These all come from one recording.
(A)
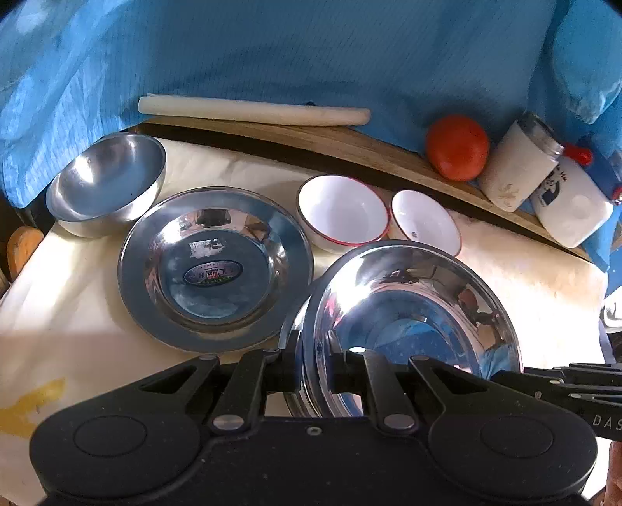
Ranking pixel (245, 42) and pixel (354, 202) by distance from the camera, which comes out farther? pixel (354, 202)
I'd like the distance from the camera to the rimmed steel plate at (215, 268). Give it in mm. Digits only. 233
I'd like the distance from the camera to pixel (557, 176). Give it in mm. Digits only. 263
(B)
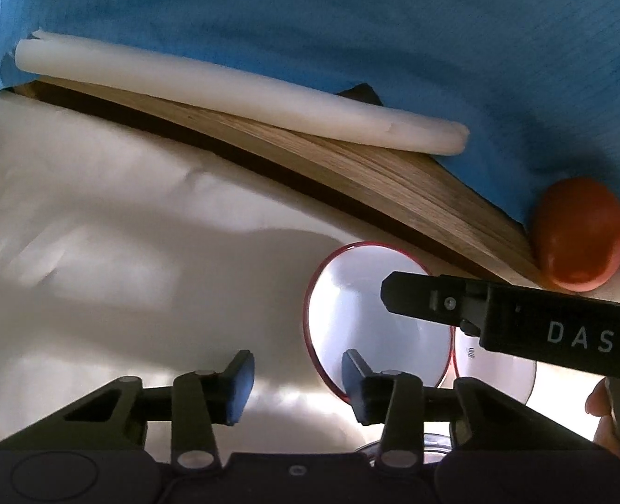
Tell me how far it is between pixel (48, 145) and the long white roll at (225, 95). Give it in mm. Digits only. 117
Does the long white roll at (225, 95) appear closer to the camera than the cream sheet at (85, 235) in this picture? yep
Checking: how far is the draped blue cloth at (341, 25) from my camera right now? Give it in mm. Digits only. 147
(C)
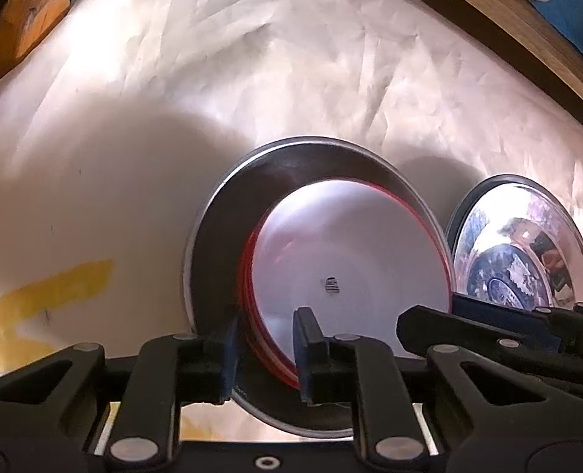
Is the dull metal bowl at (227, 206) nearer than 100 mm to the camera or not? nope
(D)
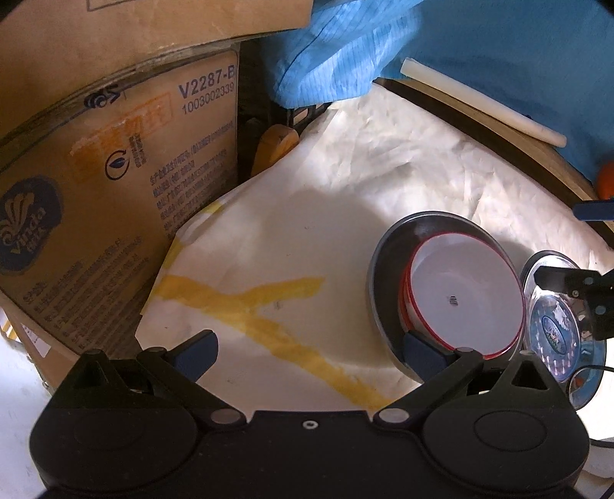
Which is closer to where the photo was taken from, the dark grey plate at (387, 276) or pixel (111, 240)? pixel (111, 240)
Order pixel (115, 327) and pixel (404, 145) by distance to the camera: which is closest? pixel (115, 327)
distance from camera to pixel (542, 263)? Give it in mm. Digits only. 212
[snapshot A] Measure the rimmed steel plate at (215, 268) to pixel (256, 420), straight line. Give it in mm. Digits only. 189
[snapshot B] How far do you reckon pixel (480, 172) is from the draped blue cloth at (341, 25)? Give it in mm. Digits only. 114
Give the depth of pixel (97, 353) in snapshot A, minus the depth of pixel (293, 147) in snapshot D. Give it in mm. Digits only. -84
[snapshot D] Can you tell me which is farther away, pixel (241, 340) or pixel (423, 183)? pixel (423, 183)
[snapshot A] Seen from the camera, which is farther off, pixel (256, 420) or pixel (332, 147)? pixel (332, 147)
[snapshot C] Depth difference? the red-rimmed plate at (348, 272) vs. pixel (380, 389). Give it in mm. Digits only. 102
